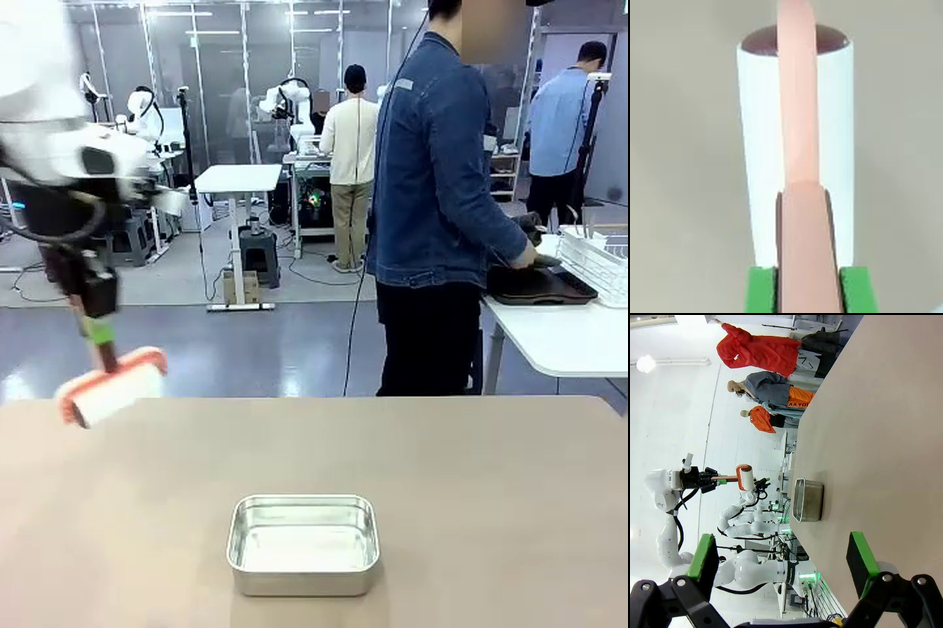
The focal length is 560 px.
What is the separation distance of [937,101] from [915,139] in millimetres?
37

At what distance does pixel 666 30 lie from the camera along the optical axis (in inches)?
17.73

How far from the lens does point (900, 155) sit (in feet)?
1.526

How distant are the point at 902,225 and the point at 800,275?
35.3 centimetres

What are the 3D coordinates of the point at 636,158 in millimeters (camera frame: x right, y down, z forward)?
(-134, 2, 491)

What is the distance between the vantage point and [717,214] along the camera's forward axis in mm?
501

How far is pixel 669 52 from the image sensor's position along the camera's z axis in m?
0.456

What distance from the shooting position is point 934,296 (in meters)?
0.505

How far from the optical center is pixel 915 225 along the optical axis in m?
0.484

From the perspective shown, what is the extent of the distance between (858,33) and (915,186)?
140mm

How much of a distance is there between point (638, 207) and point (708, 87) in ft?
0.439

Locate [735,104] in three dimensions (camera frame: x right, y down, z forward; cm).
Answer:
(-4.2, -4.3, 46.6)

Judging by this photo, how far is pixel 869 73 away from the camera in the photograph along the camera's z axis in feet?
1.462

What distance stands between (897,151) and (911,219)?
0.064m

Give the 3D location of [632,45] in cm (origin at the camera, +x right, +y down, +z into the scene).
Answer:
(-13.1, -9.3, 45.8)

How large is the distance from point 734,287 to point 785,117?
374 millimetres

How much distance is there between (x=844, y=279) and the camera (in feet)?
0.497

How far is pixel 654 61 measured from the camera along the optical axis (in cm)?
46.0
